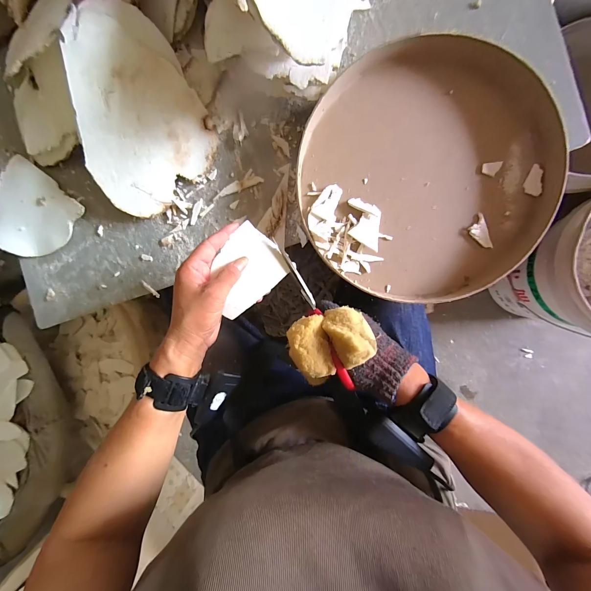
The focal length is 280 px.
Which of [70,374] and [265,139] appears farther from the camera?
[70,374]

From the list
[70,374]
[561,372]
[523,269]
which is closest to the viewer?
[523,269]

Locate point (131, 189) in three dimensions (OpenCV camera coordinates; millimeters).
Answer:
(-223, -144, 381)

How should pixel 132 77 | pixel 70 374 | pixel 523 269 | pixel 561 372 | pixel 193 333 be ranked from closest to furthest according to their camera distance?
pixel 193 333
pixel 132 77
pixel 523 269
pixel 561 372
pixel 70 374

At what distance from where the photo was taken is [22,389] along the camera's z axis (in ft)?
2.49

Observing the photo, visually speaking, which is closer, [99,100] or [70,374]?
[99,100]

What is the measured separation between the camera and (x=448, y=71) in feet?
1.12

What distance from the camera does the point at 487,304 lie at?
0.82 metres

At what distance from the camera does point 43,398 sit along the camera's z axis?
0.73m

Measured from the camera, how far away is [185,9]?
33.7 cm

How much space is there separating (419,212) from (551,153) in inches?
6.19

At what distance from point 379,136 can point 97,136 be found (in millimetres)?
365

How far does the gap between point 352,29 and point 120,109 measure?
0.32 metres

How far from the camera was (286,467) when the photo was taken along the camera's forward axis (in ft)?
0.80

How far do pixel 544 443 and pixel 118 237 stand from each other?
3.840 ft

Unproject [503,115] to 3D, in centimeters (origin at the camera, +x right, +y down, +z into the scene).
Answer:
(26.0, -22.4, 34.8)

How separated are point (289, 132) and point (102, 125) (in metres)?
0.24

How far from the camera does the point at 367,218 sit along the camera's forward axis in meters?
0.37

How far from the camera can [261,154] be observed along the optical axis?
1.289 ft

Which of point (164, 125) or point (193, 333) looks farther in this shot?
point (164, 125)

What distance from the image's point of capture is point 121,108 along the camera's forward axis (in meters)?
0.35

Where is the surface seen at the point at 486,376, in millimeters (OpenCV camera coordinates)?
(564, 240, 827)

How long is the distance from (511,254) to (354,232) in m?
0.19
